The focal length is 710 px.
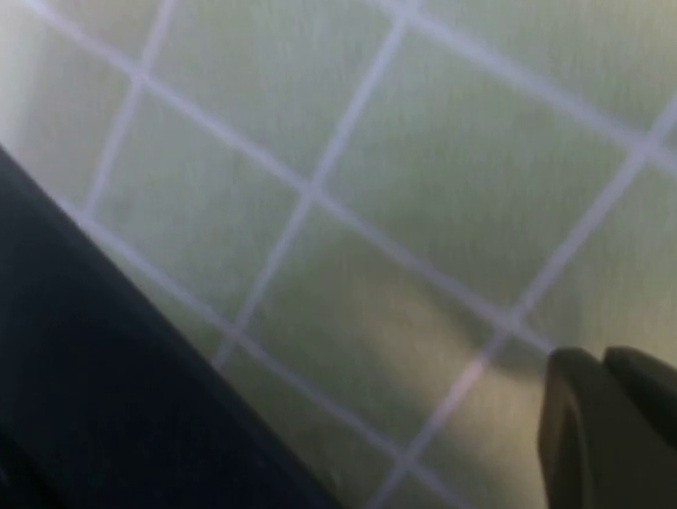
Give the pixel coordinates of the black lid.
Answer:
[74, 391]

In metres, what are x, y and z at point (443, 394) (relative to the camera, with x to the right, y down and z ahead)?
(0.022, 0.029, 0.147)

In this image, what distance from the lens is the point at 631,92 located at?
12.5 cm

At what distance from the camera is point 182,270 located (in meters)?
0.169

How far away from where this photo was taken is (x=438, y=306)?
0.474 ft

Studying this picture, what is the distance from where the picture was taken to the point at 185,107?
0.162 meters

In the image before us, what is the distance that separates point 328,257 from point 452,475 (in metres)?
0.053

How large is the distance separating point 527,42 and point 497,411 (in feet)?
0.232

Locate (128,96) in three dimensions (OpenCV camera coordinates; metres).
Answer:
(-0.049, -0.037, 0.168)

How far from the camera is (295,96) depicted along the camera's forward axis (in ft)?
0.493

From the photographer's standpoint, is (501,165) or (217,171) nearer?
(501,165)

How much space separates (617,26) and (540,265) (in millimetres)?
43

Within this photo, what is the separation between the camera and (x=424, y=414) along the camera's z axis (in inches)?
5.90

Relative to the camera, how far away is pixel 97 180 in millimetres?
175

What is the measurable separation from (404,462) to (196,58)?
0.327 ft

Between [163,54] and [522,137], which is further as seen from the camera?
[163,54]

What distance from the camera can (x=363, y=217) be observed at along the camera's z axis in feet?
0.486

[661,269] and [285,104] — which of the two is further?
[285,104]
